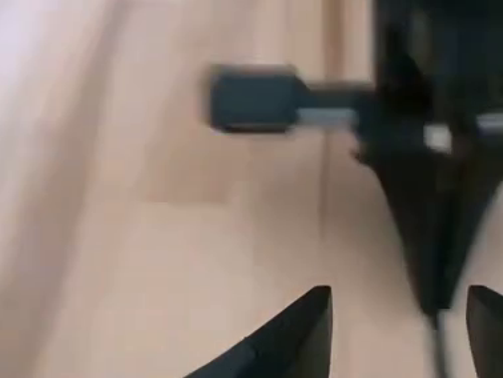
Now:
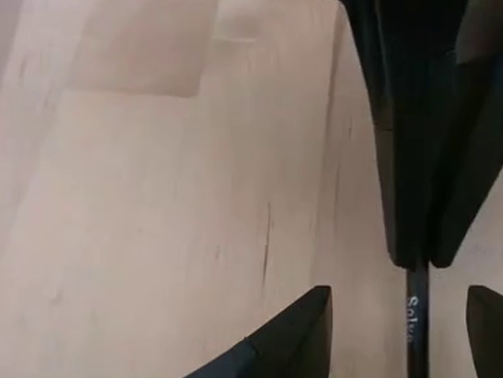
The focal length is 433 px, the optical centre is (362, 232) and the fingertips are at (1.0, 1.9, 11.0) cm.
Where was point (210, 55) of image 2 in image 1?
[234, 177]
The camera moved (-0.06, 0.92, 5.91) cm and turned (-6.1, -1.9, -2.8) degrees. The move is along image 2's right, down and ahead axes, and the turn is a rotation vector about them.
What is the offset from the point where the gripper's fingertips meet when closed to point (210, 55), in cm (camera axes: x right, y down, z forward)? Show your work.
Same point in image 1: (234, 177)
Lens distortion: small
With the camera's turn undone = (234, 177) rotated by (6.1, 1.9, 2.8) degrees = (251, 124)
Disparity in y = 124 − 55 = 69 px
Pixels from centre = 124 − 232 = -108 px
Depth = (focal length × move down − pixels from centre × move ahead) / disparity = (433 × 0.92 − (-108) × 5.91) / 69 = (398.36 − (-638.28)) / 69 = 1036.64 / 69 = 15.0 cm
Right of the camera = (x − centre x) × depth / focal length = (210 − 362) × 15.0 / 433 = -5.3 cm
Down from the camera = (y − centre y) × depth / focal length = (55 − 232) × 15.0 / 433 = -6.1 cm
Offset = (right, down, depth) − fingertips = (-5.3, -6.1, 15.0) − (1.0, 1.9, 11.0) = (-6.3, -8.0, 4.0) cm
Is that point where the fingertips would close? no
